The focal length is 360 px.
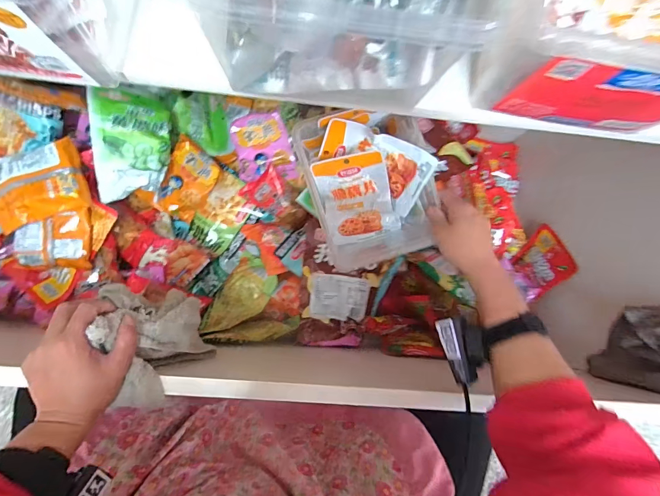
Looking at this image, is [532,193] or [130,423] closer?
[130,423]

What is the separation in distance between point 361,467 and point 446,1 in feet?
1.626

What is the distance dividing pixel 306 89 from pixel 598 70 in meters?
0.209

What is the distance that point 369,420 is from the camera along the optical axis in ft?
1.760

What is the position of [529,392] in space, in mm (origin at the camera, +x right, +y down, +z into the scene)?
(174, 125, 313)

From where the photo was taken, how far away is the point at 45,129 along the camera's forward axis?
2.050 ft

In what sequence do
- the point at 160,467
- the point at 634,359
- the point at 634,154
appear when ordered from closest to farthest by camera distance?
the point at 160,467
the point at 634,359
the point at 634,154

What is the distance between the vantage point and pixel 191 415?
0.523 meters

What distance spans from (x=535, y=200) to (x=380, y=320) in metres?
0.495

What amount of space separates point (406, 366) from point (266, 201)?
0.433m

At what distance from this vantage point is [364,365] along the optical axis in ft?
2.232

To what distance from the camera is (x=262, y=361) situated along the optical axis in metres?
0.650

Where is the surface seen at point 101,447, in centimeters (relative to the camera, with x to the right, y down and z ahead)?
(-27.6, 24.1, 43.6)

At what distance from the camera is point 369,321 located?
76.5 cm

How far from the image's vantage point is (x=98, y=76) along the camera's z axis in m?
0.285

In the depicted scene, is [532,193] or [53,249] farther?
[532,193]

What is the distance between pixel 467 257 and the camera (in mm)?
405

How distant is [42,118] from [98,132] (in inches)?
3.88

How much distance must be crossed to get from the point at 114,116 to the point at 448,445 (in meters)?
0.737

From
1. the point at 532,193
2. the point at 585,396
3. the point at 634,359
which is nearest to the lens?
the point at 585,396

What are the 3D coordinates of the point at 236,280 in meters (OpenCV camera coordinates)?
(-0.190, 0.067, 0.729)

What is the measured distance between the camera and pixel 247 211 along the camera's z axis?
79.3 centimetres
